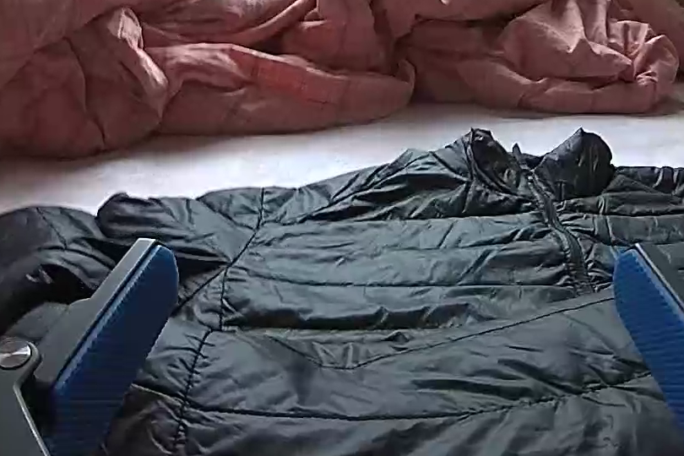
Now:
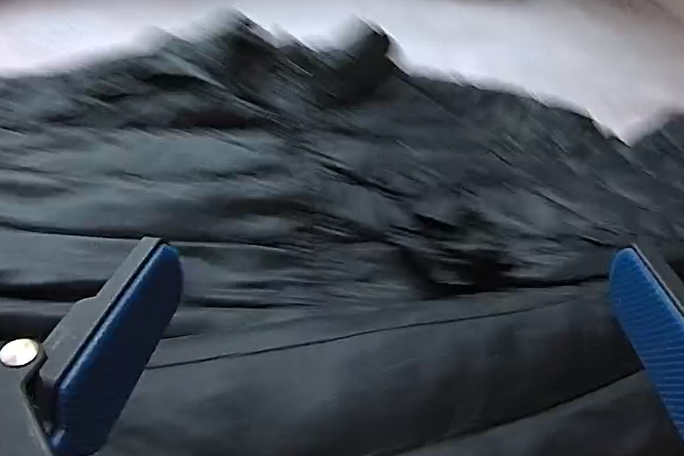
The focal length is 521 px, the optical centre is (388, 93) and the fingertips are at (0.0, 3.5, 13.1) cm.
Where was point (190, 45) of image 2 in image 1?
[433, 153]
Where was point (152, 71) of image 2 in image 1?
[402, 172]
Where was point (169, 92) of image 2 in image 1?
[422, 189]
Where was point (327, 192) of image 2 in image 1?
[580, 247]
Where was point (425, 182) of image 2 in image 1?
[656, 237]
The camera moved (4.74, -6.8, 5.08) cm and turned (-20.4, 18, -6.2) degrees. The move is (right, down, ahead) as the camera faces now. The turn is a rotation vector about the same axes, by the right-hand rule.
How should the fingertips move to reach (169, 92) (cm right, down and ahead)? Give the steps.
Same point in image 1: (422, 189)
Lens distortion: large, but it mostly cancels out here
Without the rotation = (422, 189) rotated by (20.4, -18, 6.2) degrees = (253, -6)
Disparity in y = -6 − 92 = -98 px
Pixels from centre = -6 − 93 = -99 px
Depth = (focal length × move down − pixels from centre × move ahead) / disparity = (521 × (-6.8) − (-99) × 5.08) / (-98) = (-3542.8 − (-502.92)) / (-98) = -3039.88 / (-98) = 31.0 cm
Right of the camera ≈ -13.9 cm
Down from the camera ≈ -0.1 cm
From the fingertips = (right, down, depth) − fingertips = (-13.9, -0.1, 31.0) − (0.0, 3.5, 13.1) = (-13.9, -3.6, 17.9) cm
Between the fingers? no
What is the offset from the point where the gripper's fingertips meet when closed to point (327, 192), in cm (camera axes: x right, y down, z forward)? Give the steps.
Same point in image 1: (580, 247)
Lens distortion: too large to triangulate
Depth by eye ≈ 28.8 cm
Right of the camera = (x − centre x) × depth / focal length = (327 − 388) × 28.8 / 521 = -3.4 cm
Down from the camera = (y − centre y) × depth / focal length = (192 − 93) × 28.8 / 521 = 5.5 cm
From the fingertips = (right, down, depth) − fingertips = (-3.4, 5.5, 28.8) − (0.0, 3.5, 13.1) = (-3.4, 2.0, 15.7) cm
Between the fingers? no
